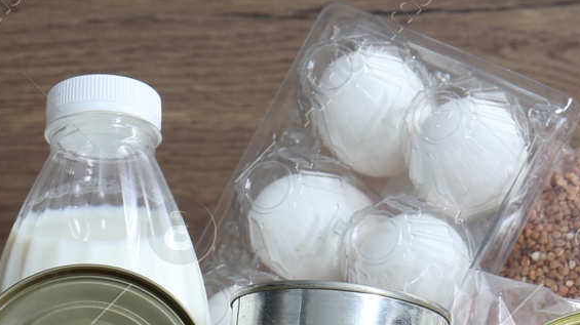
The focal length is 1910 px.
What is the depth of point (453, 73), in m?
0.763
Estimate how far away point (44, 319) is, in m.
0.623
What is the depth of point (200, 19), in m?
0.952
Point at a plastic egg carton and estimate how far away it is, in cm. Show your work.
Pixel: (384, 168)
Edges: (206, 243), (562, 92)
Size in the image = sqrt((562 - 206)^2 + (243 - 92)^2) = 387 px
True size: about 15.0 cm
Distance from the camera = focal length * true size / size in the image = 1910 * 15.0 / 387 = 74.0 cm
